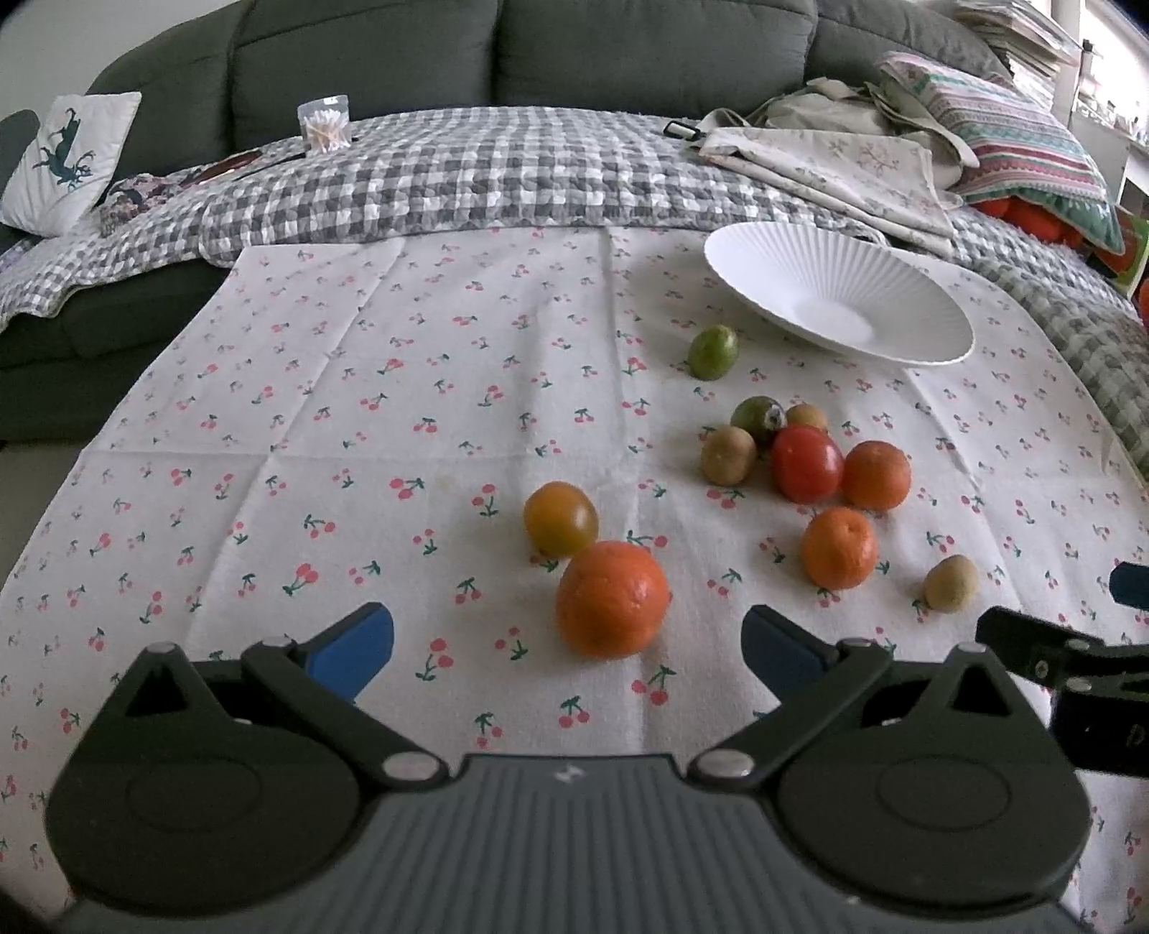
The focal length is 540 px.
the green fruit near 712,355 width across: 3 centimetres
width (the orange fruit near 612,598): 4 centimetres
the white ribbed bowl near 844,293 ↔ the orange fruit near 612,598 distance: 36 centimetres
the white ribbed bowl near 844,293 camera depth: 38 centimetres
